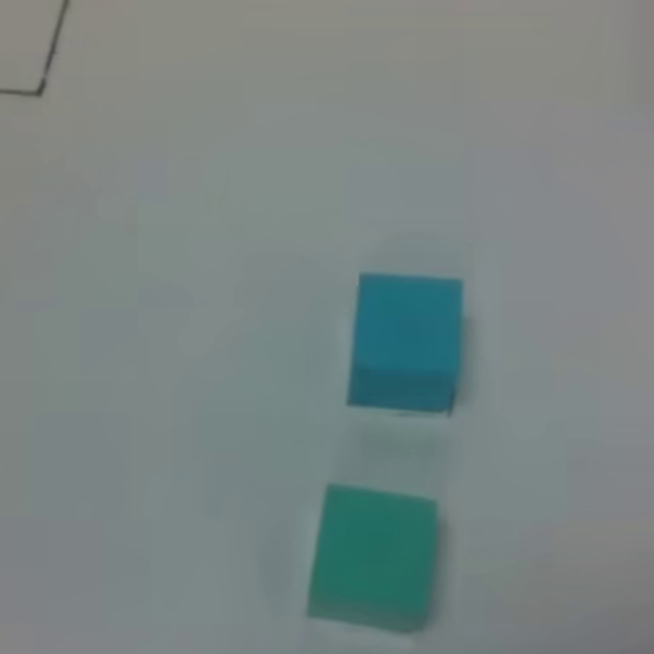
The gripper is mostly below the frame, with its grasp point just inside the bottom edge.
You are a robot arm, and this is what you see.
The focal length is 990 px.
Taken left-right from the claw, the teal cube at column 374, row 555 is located 4.1 cm to the right.
